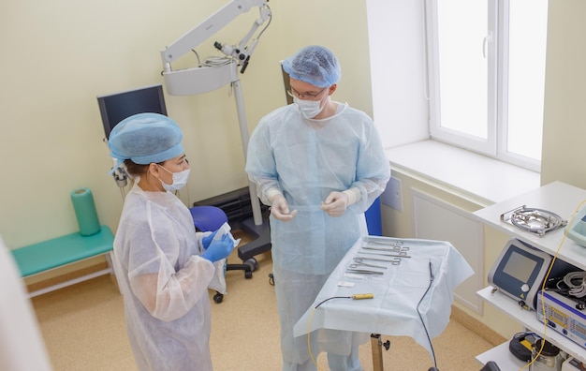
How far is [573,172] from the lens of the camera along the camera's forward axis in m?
1.99

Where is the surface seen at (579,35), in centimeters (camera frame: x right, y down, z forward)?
(94, -49, 183)

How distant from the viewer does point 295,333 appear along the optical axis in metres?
1.70

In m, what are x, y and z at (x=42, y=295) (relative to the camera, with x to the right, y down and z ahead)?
(-1.56, 0.69, 3.47)

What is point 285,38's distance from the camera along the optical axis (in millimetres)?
3715

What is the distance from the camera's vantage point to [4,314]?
0.23m

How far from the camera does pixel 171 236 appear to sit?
1.64 metres

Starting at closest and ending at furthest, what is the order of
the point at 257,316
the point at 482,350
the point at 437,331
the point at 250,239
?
1. the point at 437,331
2. the point at 482,350
3. the point at 257,316
4. the point at 250,239

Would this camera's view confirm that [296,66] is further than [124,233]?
Yes

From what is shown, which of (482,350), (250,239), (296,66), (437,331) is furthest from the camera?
(250,239)

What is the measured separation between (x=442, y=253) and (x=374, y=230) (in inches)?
45.8

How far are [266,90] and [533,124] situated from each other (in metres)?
1.89

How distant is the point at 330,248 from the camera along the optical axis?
83.0 inches

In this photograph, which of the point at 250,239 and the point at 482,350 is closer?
the point at 482,350

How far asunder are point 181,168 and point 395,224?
1588 millimetres

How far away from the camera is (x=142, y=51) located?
3412mm

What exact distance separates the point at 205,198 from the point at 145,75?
3.06ft

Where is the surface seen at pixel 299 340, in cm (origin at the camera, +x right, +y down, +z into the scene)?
(2, 61, 219)

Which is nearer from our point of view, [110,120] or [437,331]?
[437,331]

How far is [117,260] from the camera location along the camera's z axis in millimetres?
1656

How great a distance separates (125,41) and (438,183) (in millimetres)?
2031

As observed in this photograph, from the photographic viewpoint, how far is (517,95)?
2516 mm

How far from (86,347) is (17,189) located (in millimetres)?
1053
